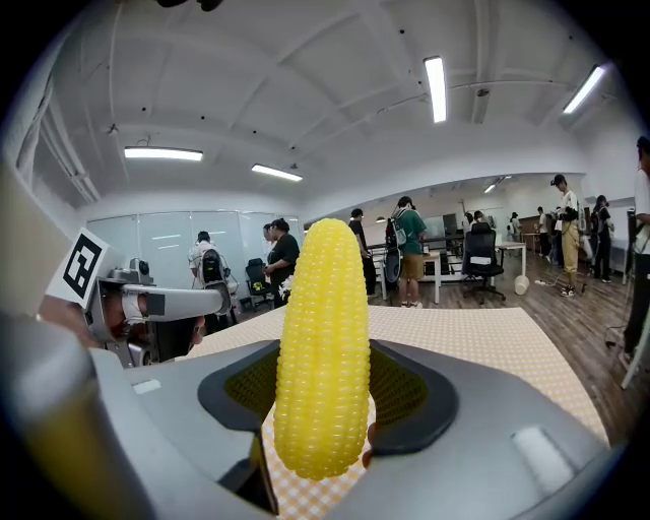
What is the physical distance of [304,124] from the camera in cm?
243.6

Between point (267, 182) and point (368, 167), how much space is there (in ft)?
8.83

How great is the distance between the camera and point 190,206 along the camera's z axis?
2.44 m

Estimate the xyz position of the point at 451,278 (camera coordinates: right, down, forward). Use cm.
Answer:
(260.8, 34.9, 265.1)

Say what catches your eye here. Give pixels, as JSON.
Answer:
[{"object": "upright yellow corn cob", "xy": [323, 346]}]

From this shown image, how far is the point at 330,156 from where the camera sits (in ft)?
11.83

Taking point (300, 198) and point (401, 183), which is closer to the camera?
point (401, 183)

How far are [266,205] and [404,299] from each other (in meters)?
3.87

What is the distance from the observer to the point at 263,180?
3743 millimetres

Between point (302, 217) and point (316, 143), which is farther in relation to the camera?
point (302, 217)

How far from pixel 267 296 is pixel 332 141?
398.1cm

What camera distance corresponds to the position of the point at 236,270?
10.209 ft

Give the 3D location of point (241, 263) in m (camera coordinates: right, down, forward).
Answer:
(-1.910, 0.037, 3.224)

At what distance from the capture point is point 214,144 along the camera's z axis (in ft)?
7.14

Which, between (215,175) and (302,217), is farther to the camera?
(302,217)

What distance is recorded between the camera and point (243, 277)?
3.23 m

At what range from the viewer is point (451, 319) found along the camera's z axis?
45.3 cm

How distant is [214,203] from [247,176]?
1.16 m
